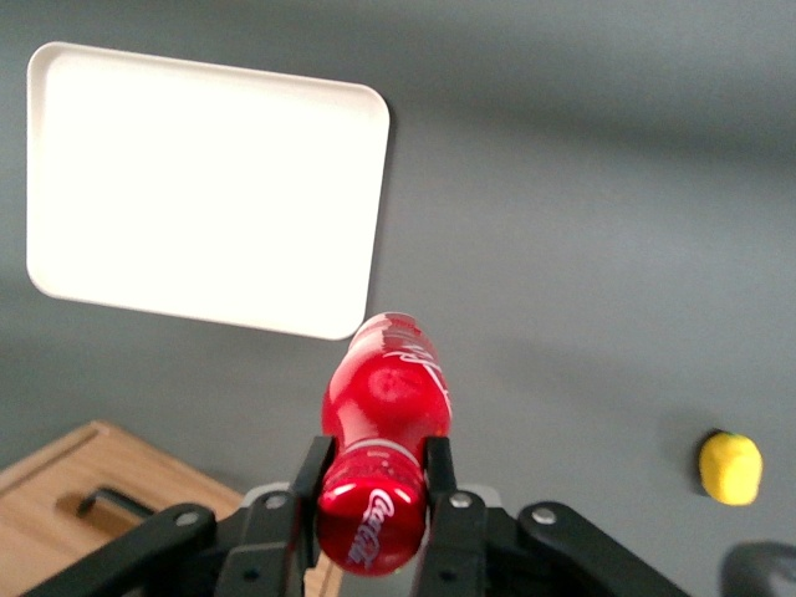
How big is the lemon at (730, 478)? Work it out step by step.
Real size ~ 7.4 cm
Opposite edges: (730, 433), (730, 504)
Size in the image = 504 - 433 = 71 px
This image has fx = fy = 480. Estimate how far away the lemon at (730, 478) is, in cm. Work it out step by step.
Depth = focal length * real size / size in the image = 480 * 7.4 / 71 = 50.0 cm
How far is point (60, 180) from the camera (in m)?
0.513
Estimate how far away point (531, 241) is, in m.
0.508
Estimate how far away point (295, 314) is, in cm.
52.9
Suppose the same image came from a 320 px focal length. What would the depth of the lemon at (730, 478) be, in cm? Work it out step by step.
Depth = focal length * real size / size in the image = 320 * 7.4 / 71 = 33.4 cm
